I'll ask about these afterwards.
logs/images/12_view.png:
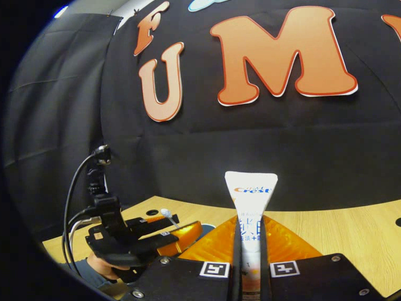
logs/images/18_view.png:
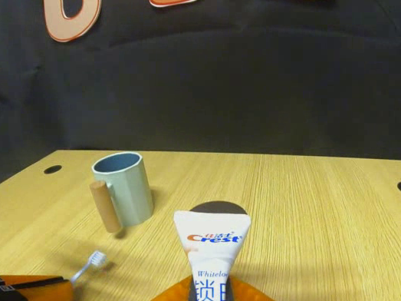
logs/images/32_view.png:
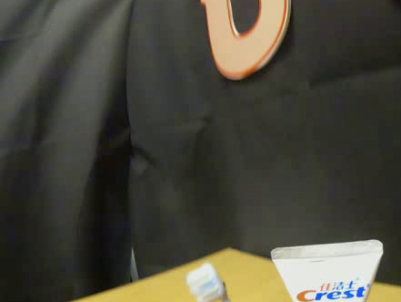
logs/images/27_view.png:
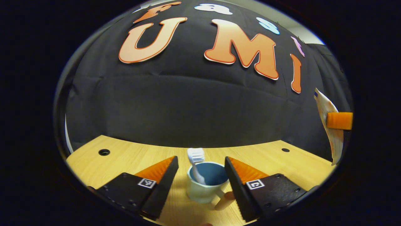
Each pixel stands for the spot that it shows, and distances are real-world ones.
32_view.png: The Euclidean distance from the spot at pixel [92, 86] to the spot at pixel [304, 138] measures 63.2 centimetres.
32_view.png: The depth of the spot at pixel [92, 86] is 76.6 centimetres.
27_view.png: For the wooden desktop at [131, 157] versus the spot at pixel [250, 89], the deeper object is the spot at pixel [250, 89].
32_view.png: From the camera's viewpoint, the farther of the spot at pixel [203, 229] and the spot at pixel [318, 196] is the spot at pixel [203, 229].
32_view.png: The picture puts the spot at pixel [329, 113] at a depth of 32.4 centimetres.
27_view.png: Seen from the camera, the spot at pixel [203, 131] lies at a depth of 40.0 centimetres.
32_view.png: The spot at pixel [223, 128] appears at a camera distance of 54.0 centimetres.
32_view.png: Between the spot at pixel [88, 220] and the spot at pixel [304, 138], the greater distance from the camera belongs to the spot at pixel [88, 220].
